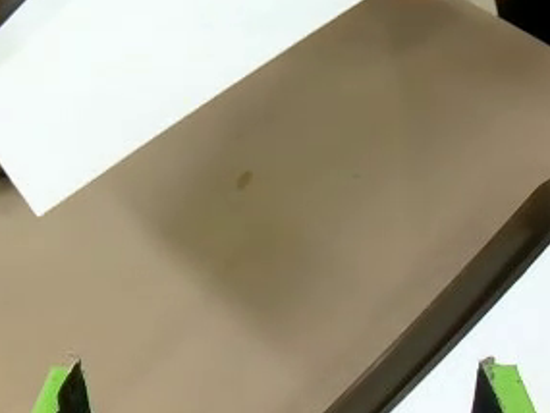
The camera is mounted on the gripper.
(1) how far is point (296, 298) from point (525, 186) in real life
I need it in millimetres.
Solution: approximately 186 mm
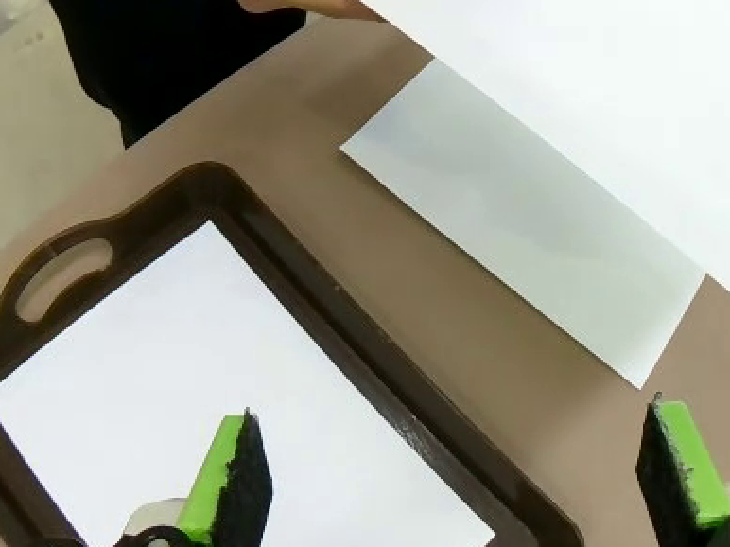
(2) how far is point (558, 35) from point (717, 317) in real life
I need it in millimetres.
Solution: approximately 299 mm
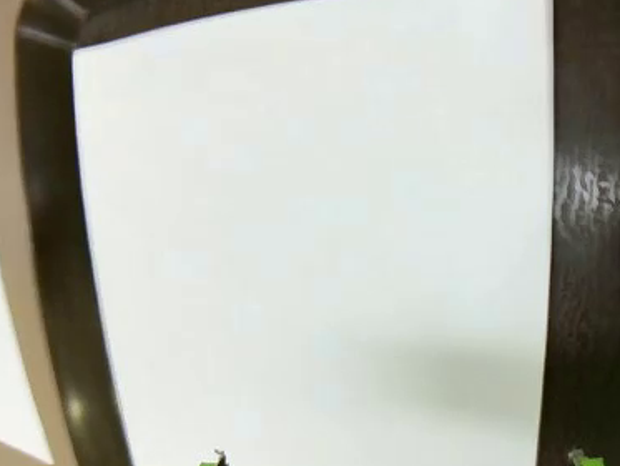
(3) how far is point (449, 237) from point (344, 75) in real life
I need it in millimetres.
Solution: approximately 62 mm
